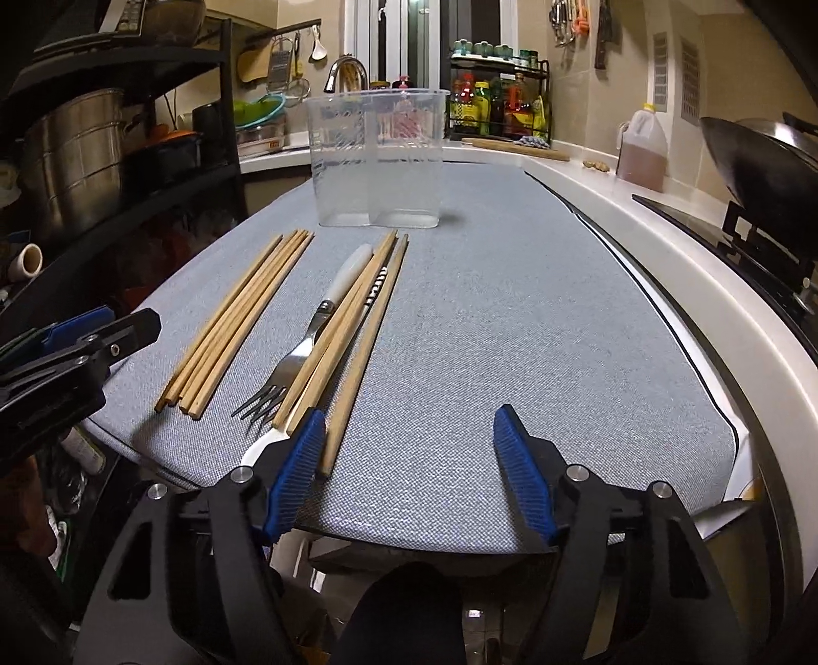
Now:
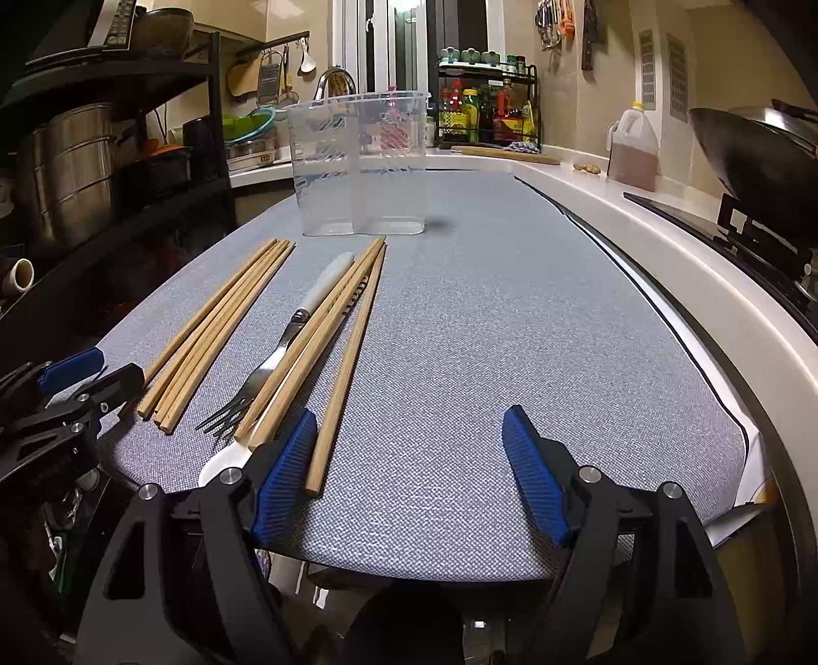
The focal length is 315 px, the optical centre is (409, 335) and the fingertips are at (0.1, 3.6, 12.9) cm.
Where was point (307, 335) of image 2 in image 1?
[335, 325]
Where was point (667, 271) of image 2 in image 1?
[669, 274]
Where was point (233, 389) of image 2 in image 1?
[262, 376]
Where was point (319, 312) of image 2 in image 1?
[345, 303]
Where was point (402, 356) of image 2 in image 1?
[424, 347]
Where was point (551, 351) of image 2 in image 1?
[560, 347]
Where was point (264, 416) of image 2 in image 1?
[299, 403]
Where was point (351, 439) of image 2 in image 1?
[380, 425]
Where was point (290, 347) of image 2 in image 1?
[320, 336]
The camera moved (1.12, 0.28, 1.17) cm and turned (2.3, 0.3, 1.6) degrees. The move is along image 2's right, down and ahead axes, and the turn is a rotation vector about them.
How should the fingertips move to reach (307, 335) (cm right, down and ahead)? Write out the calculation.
In image 1: (335, 325)
Lens distortion: too large to triangulate
Depth by eye ≈ 16.4 cm
Right of the camera ≈ -5.5 cm
Down from the camera ≈ 0.0 cm
From the fingertips = (right, down, depth) − fingertips = (-5.5, 0.0, 16.4) − (0.1, 3.6, 12.9) = (-5.6, -3.6, 3.5) cm
Would closing now pinch that exact spot? no
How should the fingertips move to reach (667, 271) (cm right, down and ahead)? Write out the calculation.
In image 1: (669, 274)
Lens distortion: too large to triangulate
Depth by eye ≈ 18.7 cm
Right of the camera ≈ 21.0 cm
Down from the camera ≈ -5.2 cm
From the fingertips = (right, down, depth) − fingertips = (21.0, -5.2, 18.7) − (0.1, 3.6, 12.9) = (20.9, -8.8, 5.8) cm
Would closing now pinch that exact spot? no
